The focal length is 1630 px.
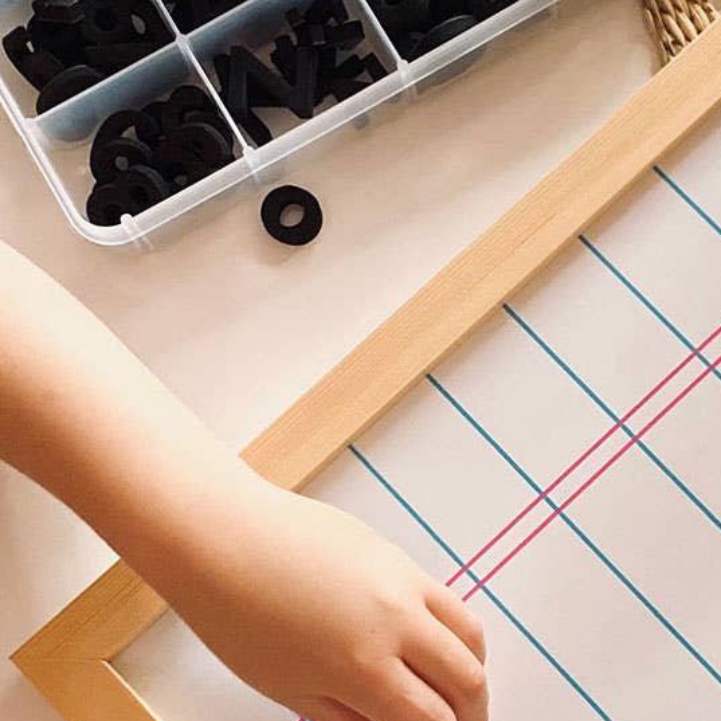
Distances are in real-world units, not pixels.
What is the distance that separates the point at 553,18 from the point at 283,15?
111 millimetres

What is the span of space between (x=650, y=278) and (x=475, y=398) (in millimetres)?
82

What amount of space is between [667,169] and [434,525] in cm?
17

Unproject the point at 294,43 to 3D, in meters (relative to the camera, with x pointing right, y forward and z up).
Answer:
(-0.03, 0.68, 0.13)

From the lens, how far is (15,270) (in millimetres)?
655

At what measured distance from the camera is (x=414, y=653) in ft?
1.89

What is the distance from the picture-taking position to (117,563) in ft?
2.06

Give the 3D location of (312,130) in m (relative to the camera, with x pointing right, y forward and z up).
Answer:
(-0.02, 0.66, 0.09)

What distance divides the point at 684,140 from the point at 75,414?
254 mm

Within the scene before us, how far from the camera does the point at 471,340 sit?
0.63m

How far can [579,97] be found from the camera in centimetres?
67

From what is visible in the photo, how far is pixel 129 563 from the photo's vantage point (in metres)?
0.62

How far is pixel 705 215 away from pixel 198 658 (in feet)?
0.84

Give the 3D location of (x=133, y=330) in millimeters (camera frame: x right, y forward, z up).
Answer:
(-90, 670, 11)

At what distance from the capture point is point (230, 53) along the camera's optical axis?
675mm

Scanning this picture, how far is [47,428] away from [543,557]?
191 millimetres

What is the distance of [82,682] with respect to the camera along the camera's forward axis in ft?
2.02

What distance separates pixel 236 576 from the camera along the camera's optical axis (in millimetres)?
595
